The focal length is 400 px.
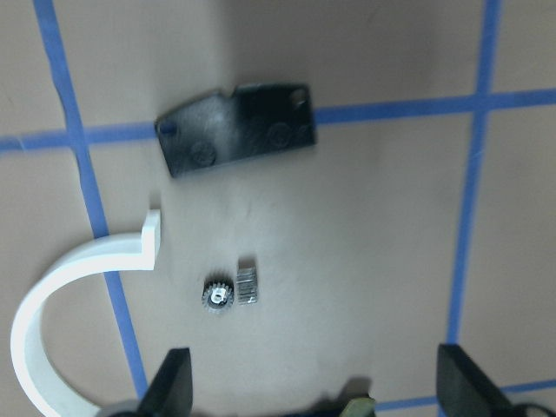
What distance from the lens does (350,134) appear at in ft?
0.796

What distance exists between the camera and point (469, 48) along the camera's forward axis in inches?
9.04

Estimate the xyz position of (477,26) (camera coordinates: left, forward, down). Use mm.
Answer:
(-111, 225, -103)

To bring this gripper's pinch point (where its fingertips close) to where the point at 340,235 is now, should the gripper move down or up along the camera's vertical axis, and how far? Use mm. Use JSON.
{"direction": "up", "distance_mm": 40}

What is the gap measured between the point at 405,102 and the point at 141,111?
153 mm

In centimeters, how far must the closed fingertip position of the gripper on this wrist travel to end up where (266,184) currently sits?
11.8

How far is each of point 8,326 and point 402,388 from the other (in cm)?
29.5

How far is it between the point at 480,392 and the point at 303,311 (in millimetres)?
181

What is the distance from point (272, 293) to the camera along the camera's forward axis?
0.919 ft

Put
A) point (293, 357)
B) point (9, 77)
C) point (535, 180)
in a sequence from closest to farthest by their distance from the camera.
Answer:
point (9, 77) → point (535, 180) → point (293, 357)

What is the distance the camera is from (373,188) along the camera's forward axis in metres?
0.257

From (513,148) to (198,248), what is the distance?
0.212 m

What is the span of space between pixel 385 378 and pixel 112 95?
11.05 inches

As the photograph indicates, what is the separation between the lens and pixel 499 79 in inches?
9.37

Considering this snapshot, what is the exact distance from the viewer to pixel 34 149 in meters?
0.230

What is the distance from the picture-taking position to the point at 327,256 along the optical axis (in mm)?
273

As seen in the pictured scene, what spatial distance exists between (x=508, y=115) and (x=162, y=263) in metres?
0.237

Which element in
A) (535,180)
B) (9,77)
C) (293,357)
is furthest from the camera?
(293,357)

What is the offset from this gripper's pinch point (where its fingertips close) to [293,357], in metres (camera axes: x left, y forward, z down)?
(0.003, 0.142, 0.053)

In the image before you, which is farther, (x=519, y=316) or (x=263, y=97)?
(x=519, y=316)

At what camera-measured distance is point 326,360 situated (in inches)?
12.09

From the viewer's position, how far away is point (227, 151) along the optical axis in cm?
23.0

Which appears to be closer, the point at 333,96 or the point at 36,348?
the point at 333,96

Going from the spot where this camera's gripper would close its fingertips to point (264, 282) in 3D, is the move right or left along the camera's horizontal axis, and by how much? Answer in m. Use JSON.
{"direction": "left", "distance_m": 0.023}

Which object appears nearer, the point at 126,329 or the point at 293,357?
the point at 126,329

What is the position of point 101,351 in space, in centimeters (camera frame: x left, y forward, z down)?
(12.7, 28.6, 10.1)

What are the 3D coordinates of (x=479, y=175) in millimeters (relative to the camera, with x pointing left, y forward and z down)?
(-129, 260, -22)
